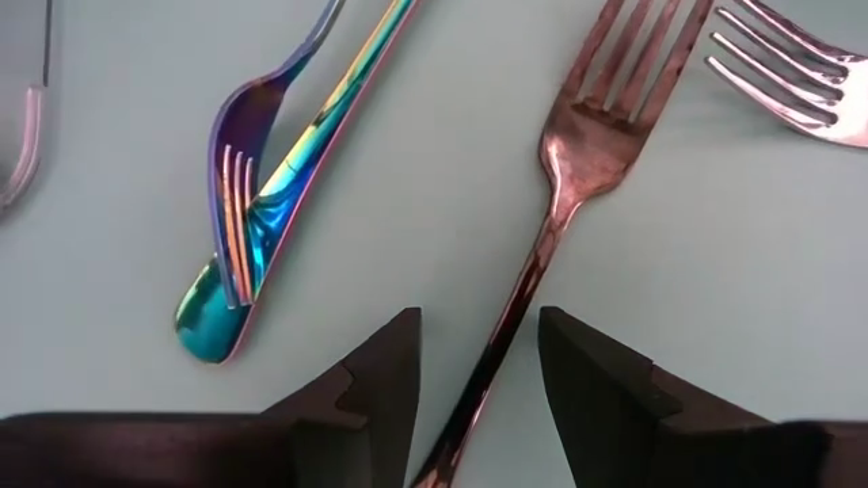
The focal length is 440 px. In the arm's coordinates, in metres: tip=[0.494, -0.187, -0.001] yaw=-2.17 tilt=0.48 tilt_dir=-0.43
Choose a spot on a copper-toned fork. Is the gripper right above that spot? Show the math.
Copper-toned fork: pixel (821, 103)
Spot straight below the gripper: (478, 324)
Error right in the image ~ 0.084 m
Error up in the image ~ 0.053 m
Image right, in the arm's axes = (cos(yaw), sin(yaw)) = (cos(-2.17), sin(-2.17)) = (-0.564, -0.826)
Image up, in the arm's axes = (-sin(yaw), cos(yaw)) = (0.826, -0.564)
Move = error right * image right + error up * image up = 0.084 * (-0.564, -0.826) + 0.053 * (0.826, -0.564) = (-0.004, -0.099) m
Goal = tip + move = (0.494, -0.187) + (-0.004, -0.099) = (0.490, -0.286) m
Length of the move = sqrt((-0.004)**2 + (-0.099)**2) = 0.099 m
Lined up (within 0.02 m)? 0.099 >= 0.02, so no
